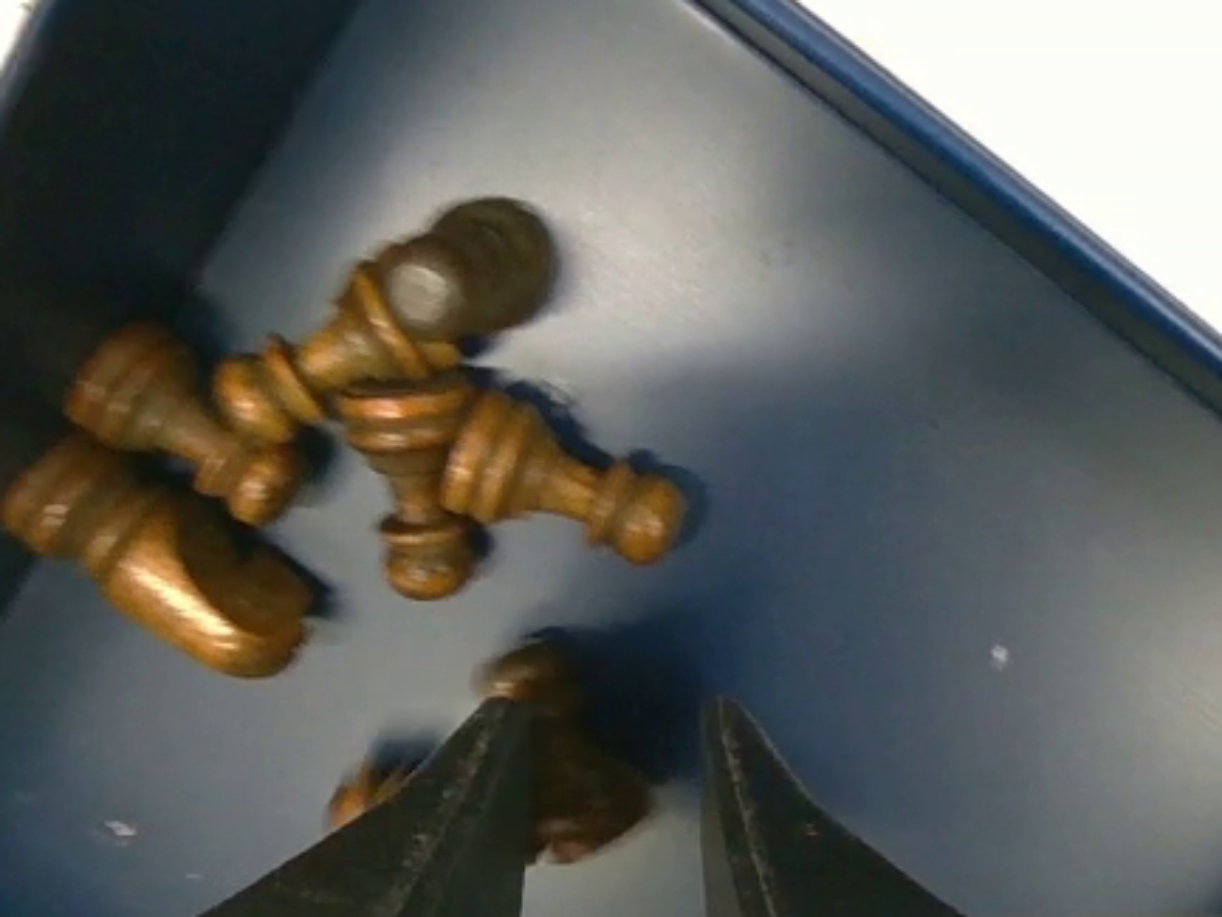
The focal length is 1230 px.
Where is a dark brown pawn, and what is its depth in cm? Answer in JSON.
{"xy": [399, 413], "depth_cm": 14.0}
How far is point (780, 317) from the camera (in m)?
0.15
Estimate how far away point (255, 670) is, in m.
0.15
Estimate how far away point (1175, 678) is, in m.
0.15
